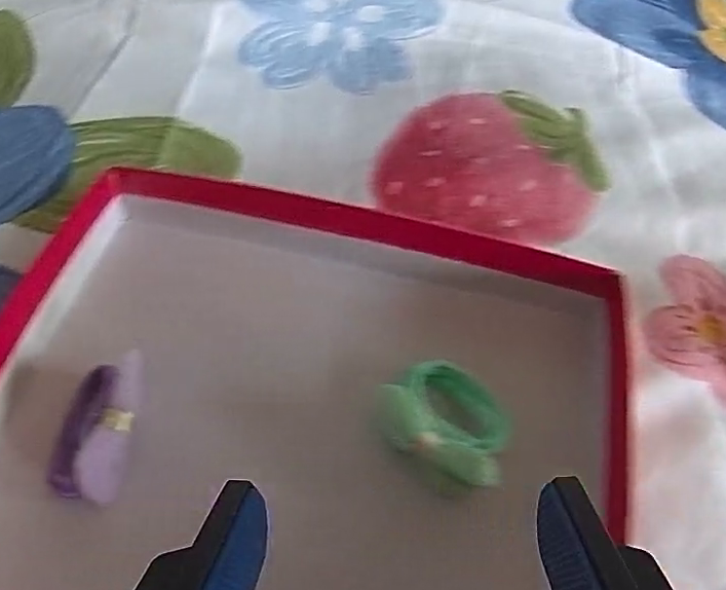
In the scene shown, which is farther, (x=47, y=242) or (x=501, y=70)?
(x=501, y=70)

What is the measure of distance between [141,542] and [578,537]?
0.460 ft

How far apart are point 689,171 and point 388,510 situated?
241 millimetres

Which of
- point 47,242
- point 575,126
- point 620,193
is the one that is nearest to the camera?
point 47,242

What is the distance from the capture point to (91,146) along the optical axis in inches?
10.63

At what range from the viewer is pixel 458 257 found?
0.798 ft

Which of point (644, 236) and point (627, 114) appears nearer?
point (644, 236)

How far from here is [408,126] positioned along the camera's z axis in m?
0.31

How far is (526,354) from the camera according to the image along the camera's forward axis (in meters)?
0.23

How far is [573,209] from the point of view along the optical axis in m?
0.28

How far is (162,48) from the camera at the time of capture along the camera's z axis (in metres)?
0.31

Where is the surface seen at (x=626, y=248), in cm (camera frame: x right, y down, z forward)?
(11.9, -2.2, 27.0)

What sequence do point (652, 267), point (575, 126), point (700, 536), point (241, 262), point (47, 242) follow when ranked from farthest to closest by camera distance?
point (575, 126)
point (652, 267)
point (241, 262)
point (47, 242)
point (700, 536)

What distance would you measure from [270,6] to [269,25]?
11 mm

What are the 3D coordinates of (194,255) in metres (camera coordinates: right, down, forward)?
(-0.067, -0.016, 0.245)

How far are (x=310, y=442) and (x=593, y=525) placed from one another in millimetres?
126

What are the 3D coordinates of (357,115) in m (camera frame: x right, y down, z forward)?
(-0.003, -0.091, 0.313)

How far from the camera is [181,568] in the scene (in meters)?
0.09

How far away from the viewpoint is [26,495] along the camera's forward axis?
0.589 feet

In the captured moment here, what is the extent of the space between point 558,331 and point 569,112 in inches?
5.64

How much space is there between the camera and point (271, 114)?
1.014 feet

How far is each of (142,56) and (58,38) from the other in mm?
53
